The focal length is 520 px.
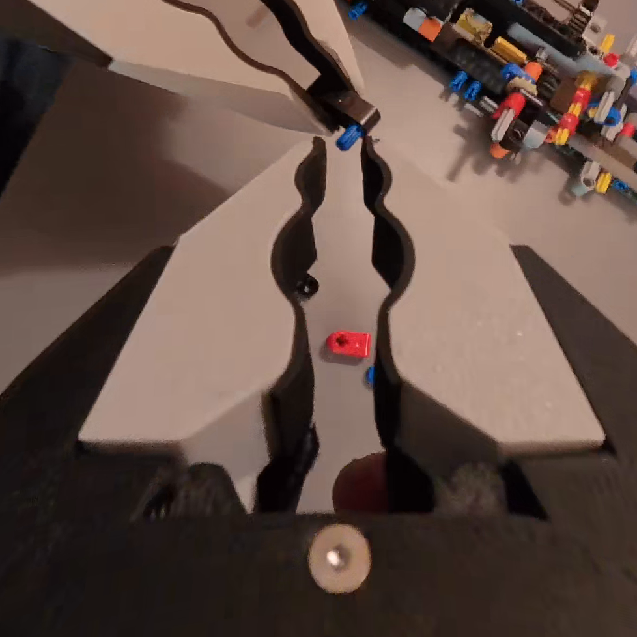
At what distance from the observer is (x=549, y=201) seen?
0.22 meters

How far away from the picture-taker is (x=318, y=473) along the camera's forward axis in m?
0.20

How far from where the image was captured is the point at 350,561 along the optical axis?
5.9cm

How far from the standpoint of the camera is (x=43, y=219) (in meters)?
0.19

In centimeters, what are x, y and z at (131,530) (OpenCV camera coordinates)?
(-1.8, 1.9, 5.9)

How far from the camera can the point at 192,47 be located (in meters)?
0.12

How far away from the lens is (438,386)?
7.3 centimetres

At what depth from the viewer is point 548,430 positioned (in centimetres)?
6.8

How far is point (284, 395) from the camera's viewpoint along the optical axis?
0.07 meters

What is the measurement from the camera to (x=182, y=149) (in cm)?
19.8
